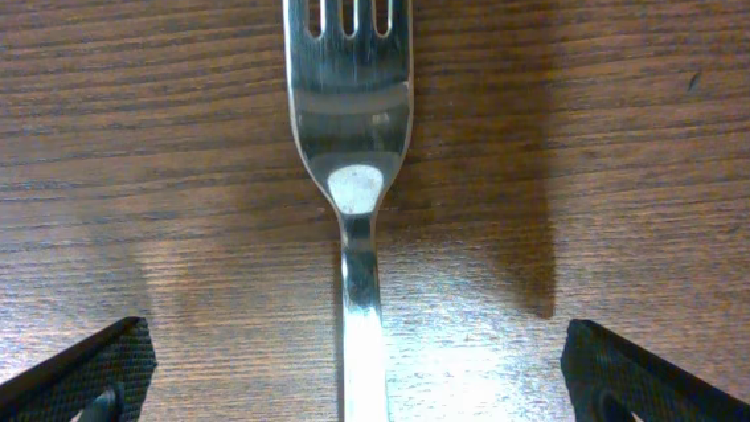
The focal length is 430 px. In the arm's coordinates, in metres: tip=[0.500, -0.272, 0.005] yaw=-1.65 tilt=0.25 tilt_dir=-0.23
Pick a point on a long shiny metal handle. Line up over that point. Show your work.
Long shiny metal handle: pixel (364, 351)
Spot straight below the gripper: (351, 324)
Offset right in the picture ≈ 0.003 m
Offset up in the picture ≈ -0.007 m
Picture right, in the arm's axes = (cos(yaw), sin(yaw)) = (cos(-1.65), sin(-1.65)) = (-0.079, -0.997)
Picture up, in the arm's axes = (-sin(yaw), cos(yaw)) = (0.997, -0.079)
Move = offset right · picture right + offset up · picture up = 0.003 · (-0.079, -0.997) + (-0.007) · (0.997, -0.079) = (-0.007, -0.002) m
New position = tip + move = (0.500, -0.272) + (-0.007, -0.002) = (0.493, -0.274) m
Length of the move = √((-0.007)² + (-0.002)²) = 0.007 m
Lined up before the move (within 0.02 m)? 0.007 < 0.02, so yes
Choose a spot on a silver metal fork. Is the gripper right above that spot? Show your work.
Silver metal fork: pixel (349, 70)
Spot straight below the gripper: (351, 324)
Offset right in the picture ≈ -0.002 m
Offset up in the picture ≈ 0.058 m
Picture right, in the arm's axes = (cos(yaw), sin(yaw)) = (cos(-1.65), sin(-1.65)) = (-0.079, -0.997)
Picture up, in the arm's axes = (-sin(yaw), cos(yaw)) = (0.997, -0.079)
Move = offset right · picture right + offset up · picture up = -0.002 · (-0.079, -0.997) + 0.058 · (0.997, -0.079) = (0.058, -0.003) m
New position = tip + move = (0.500, -0.272) + (0.058, -0.003) = (0.558, -0.275) m
Length of the move = √(0.058² + (-0.003)²) = 0.058 m
Lined up (within 0.02 m)? 0.058 ≥ 0.02, so no
